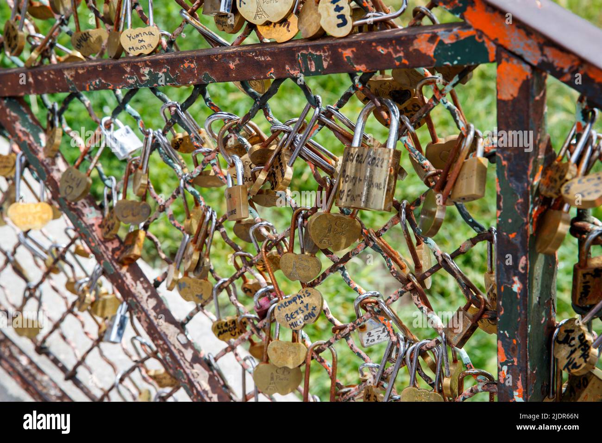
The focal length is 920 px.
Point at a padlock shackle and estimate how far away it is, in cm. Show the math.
Position in the image: (305, 132)
Endpoints: (287, 164), (321, 97)
Size in pixels = √((321 - 287)² + (164 - 97)²) = 75 px
Physical size ≈ 5.8 cm
Distance from the camera = focal length · physical size / size in pixels = 920 · 5.8 / 75 = 71.1 cm
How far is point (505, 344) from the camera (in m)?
0.66
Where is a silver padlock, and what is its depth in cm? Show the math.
Position in the image: (371, 325)
Endpoints: (363, 294), (374, 344)
Size in pixels = √((374 - 363)² + (344 - 294)²) = 51 px
Physical size ≈ 4.4 cm
Distance from the camera = focal length · physical size / size in pixels = 920 · 4.4 / 51 = 79.4 cm
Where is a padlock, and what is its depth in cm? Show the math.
Position in the image: (559, 212)
Endpoints: (540, 253), (592, 138)
Size in pixels = √((592 - 540)² + (253 - 138)²) = 126 px
Physical size ≈ 8.6 cm
Distance from the camera = focal length · physical size / size in pixels = 920 · 8.6 / 126 = 62.8 cm
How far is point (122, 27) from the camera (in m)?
0.81
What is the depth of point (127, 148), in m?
0.90
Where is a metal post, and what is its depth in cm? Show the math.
Position in the image: (517, 238)
Endpoints: (513, 55), (525, 400)
Size in pixels = √((525 - 513)² + (400 - 55)²) = 345 px
Physical size ≈ 24.0 cm
Distance from the camera = focal length · physical size / size in pixels = 920 · 24.0 / 345 = 64.0 cm
